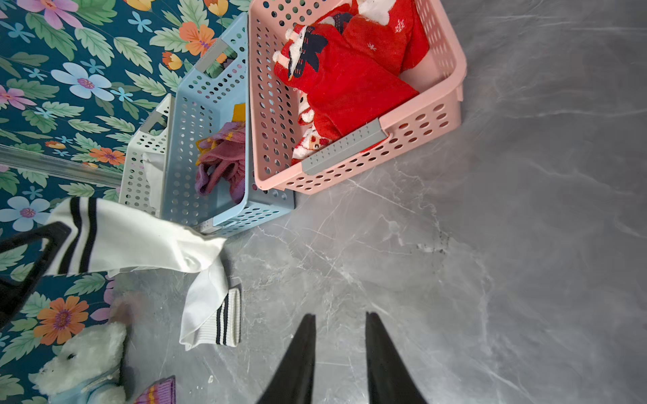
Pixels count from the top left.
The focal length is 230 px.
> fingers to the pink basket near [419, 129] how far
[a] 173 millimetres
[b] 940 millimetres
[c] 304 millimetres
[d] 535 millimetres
[a]
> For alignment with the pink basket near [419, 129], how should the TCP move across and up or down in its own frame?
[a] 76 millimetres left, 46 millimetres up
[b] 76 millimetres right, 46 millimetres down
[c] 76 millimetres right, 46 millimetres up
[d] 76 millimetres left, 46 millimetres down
[c]
